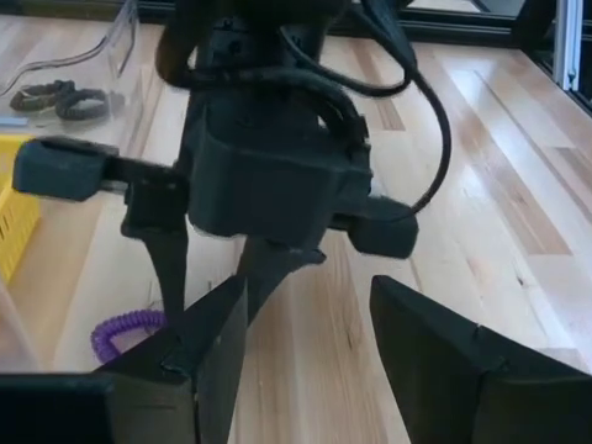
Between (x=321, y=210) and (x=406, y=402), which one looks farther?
(x=321, y=210)

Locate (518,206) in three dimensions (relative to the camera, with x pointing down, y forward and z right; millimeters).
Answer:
(-13, 348, 189)

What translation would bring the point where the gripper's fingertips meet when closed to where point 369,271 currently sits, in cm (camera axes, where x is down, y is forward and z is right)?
(1.5, 17.1, 4.6)

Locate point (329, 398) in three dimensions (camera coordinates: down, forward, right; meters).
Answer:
(0.097, 0.218, 0.018)

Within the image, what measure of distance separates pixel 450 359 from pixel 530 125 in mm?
457

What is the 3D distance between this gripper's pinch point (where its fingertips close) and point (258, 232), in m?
0.041

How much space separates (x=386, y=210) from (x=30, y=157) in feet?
0.522

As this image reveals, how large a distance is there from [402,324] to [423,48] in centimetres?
55.3

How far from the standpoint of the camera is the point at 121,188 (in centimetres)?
17.5

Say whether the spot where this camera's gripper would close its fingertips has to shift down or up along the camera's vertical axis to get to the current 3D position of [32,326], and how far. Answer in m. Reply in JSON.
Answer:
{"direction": "down", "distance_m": 0.040}

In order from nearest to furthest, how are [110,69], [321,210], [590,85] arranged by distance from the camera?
[321,210]
[110,69]
[590,85]

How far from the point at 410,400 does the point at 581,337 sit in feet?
0.809

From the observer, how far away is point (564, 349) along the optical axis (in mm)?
258

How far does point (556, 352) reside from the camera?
0.256 metres

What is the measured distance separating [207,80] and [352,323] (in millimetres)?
168

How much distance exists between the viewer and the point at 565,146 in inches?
16.63

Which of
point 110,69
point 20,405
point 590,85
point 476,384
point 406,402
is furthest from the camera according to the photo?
point 590,85

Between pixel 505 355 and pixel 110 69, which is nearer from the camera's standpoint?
pixel 505 355

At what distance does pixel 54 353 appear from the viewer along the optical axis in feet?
0.699

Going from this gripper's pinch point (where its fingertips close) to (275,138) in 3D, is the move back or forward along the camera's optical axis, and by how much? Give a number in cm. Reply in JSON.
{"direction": "forward", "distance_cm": 3.2}

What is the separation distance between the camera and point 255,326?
0.241 m

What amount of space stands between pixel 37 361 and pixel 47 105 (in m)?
0.246

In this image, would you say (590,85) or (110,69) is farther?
(590,85)

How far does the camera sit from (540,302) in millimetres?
281

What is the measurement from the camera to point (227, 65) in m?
0.149

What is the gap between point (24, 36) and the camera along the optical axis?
449 millimetres

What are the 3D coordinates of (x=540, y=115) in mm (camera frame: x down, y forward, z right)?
(-120, 462, 275)
